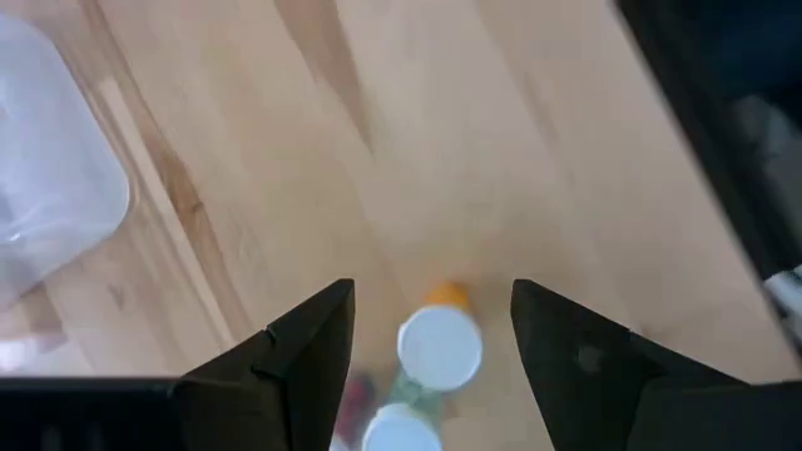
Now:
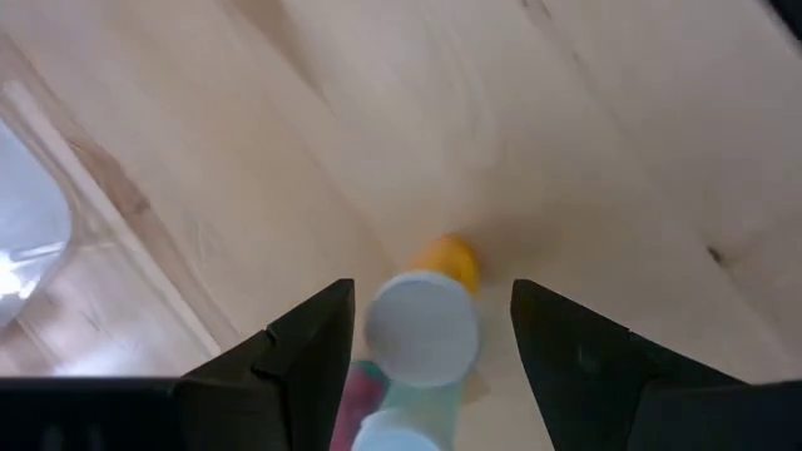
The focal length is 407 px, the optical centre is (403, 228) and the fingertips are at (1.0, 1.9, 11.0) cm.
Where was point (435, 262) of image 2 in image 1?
[444, 300]
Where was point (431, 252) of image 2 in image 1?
[437, 292]
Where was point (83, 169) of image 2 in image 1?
[151, 164]
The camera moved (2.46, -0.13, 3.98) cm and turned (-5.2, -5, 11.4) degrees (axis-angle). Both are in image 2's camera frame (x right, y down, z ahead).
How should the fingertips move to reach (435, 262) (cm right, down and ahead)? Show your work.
Match in image 1: (444, 300)
Lens distortion: small
Without the rotation = (444, 300) rotated by (5.2, 5, -11.4) degrees = (489, 250)
Disparity in x = 489 - 435 = 54 px
Pixels from centre = 489 - 403 = 86 px
Depth = (focal length · move right - pixels from centre · move ahead) / disparity = (407 · 2.46 - 86 · 3.98) / 54 = (1001.22 - 342.28) / 54 = 658.94 / 54 = 12.2 cm
Right of the camera = (x - centre x) · depth / focal length = (435 - 403) · 12.2 / 407 = 1.0 cm
Down from the camera = (y - centre y) · depth / focal length = (262 - 228) · 12.2 / 407 = 1.0 cm
Offset = (right, down, depth) - fingertips = (1.0, 1.0, 12.2) - (1.0, 1.9, 11.0) = (0.0, -0.9, 1.2) cm
Would the fingertips close on that exact spot? maybe
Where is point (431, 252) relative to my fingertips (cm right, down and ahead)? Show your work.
Match in image 1: (437, 292)
Lens distortion: small
Without the rotation = (437, 292) rotated by (5.2, 5, -11.4) degrees = (481, 244)
Disparity in x = 481 - 431 = 50 px
Pixels from centre = 481 - 403 = 78 px
Depth = (focal length · move right - pixels from centre · move ahead) / disparity = (407 · 2.46 - 78 · 3.98) / 50 = (1001.22 - 310.44) / 50 = 690.78 / 50 = 13.8 cm
Right of the camera = (x - centre x) · depth / focal length = (431 - 403) · 13.8 / 407 = 0.9 cm
Down from the camera = (y - centre y) · depth / focal length = (252 - 228) · 13.8 / 407 = 0.8 cm
Offset = (right, down, depth) - fingertips = (0.9, 0.8, 13.8) - (1.0, 1.9, 11.0) = (-0.1, -1.1, 2.8) cm
Would the fingertips close on that exact spot? no
